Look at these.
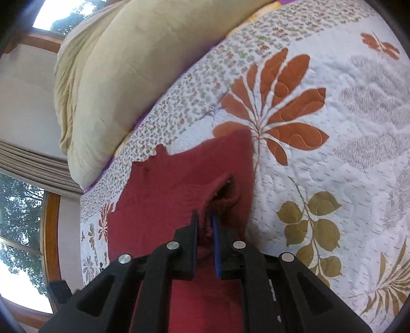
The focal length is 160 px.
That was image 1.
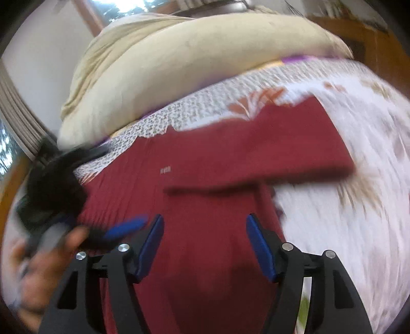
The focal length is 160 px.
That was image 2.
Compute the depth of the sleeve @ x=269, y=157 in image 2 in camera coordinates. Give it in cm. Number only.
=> 18.1
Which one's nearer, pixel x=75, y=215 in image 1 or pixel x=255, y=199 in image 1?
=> pixel x=255, y=199 in image 1
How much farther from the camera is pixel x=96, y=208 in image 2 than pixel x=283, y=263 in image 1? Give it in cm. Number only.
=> 23.5
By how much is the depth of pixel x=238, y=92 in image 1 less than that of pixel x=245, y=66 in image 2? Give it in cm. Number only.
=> 24.2
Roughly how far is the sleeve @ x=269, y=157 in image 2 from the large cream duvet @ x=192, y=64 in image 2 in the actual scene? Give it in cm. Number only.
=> 41.4
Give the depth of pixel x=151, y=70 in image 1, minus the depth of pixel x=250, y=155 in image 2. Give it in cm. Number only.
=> 10.4
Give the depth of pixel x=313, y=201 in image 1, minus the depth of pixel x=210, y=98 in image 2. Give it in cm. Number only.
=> -30.2
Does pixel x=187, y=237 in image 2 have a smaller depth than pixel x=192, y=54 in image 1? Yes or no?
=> Yes.
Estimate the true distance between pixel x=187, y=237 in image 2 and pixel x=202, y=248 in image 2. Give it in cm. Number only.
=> 2.4
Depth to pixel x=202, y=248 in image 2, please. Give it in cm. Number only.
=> 15.3
